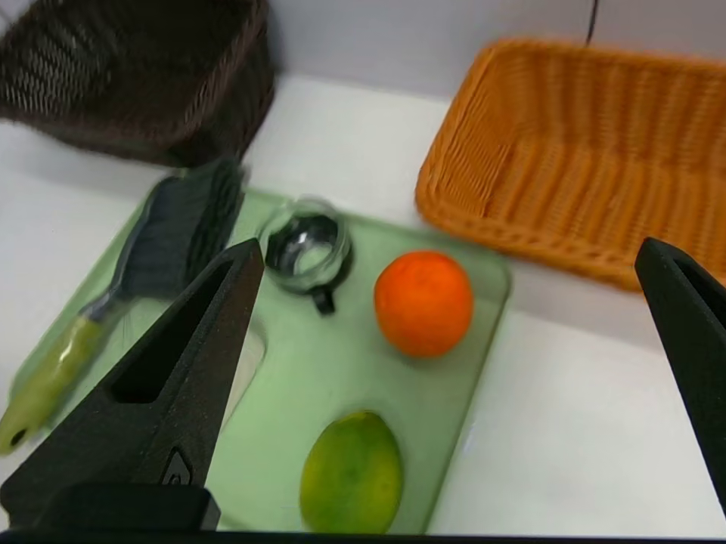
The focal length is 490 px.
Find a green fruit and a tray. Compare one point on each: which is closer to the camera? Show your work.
Green fruit: pixel (352, 480), depth ≈ 29.3 cm
Tray: pixel (332, 372), depth ≈ 39.2 cm
Compare the depths: 29.3 < 39.2
Answer: green fruit
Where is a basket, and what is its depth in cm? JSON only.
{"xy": [134, 76], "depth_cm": 61.3}
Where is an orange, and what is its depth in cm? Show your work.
Position in the image: (423, 288)
Edge pixels: (423, 251), (423, 357)
Span in pixels = 357 − 251 = 106 px
Real span ≈ 7.4 cm
Distance = focal length × real span / span in pixels = 490 × 7.4 / 106 = 34.2 cm
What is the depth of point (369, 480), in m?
0.29
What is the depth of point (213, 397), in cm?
9.6
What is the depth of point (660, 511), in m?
0.32
